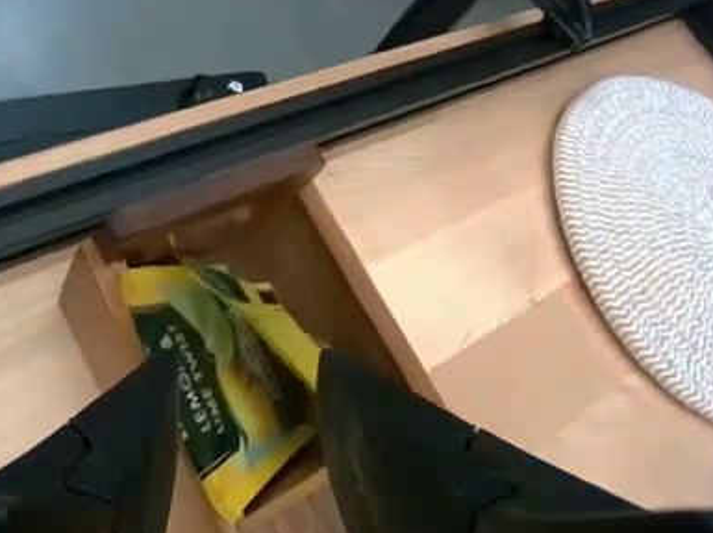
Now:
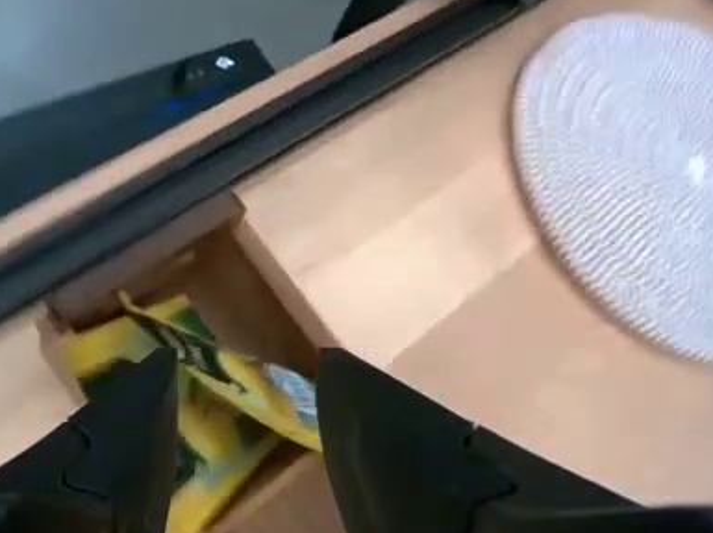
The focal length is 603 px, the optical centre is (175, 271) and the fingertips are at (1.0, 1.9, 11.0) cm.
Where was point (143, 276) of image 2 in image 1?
[197, 224]
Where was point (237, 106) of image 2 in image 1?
[303, 83]
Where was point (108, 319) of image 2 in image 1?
[158, 262]
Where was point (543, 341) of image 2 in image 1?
[574, 378]
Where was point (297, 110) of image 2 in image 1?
[350, 102]
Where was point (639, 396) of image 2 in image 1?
[664, 449]
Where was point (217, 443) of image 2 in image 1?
[258, 420]
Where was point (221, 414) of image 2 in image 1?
[262, 392]
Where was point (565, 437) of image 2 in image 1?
[585, 471]
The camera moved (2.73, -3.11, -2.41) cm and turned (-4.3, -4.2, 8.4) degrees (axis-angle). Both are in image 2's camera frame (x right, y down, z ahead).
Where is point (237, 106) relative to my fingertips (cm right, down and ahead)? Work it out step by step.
In image 1: (303, 83)
Lens distortion: small
Without the rotation = (303, 83) rotated by (4.3, 4.2, -8.4) degrees = (320, 7)
Disparity in y = 7 - 106 = -99 px
Pixels from centre = 7 - 271 = -264 px
Depth = (focal length × move down - pixels from centre × move ahead) / disparity = (603 × (-3.11) - (-264) × (-2.41)) / (-99) = (-1875.33 - 636.24) / (-99) = -2511.57 / (-99) = 25.4 cm
Right of the camera = (x - centre x) × depth / focal length = (237 - 175) × 25.4 / 603 = 2.6 cm
Down from the camera = (y - centre y) × depth / focal length = (106 - 271) × 25.4 / 603 = -7.0 cm
From the fingertips = (right, down, depth) - fingertips = (2.6, -7.0, 25.4) - (1.0, 1.9, 11.0) = (1.6, -8.9, 14.4) cm
Between the fingers? no
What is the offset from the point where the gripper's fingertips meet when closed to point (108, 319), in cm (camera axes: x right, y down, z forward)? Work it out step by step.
In image 1: (158, 262)
Lens distortion: small
Without the rotation = (158, 262) rotated by (4.3, 4.2, -8.4) degrees = (198, 216)
Disparity in y = 216 - 319 = -103 px
Pixels from centre = 216 - 271 = -55 px
Depth = (focal length × move down - pixels from centre × move ahead) / disparity = (603 × (-3.11) - (-55) × (-2.41)) / (-103) = (-1875.33 - 132.55) / (-103) = -2007.88 / (-103) = 19.5 cm
Right of the camera = (x - centre x) × depth / focal length = (108 - 175) × 19.5 / 603 = -2.2 cm
Down from the camera = (y - centre y) × depth / focal length = (319 - 271) × 19.5 / 603 = 1.6 cm
From the fingertips = (right, down, depth) - fingertips = (-2.2, 1.6, 19.5) - (1.0, 1.9, 11.0) = (-3.2, -0.3, 8.5) cm
Between the fingers? no
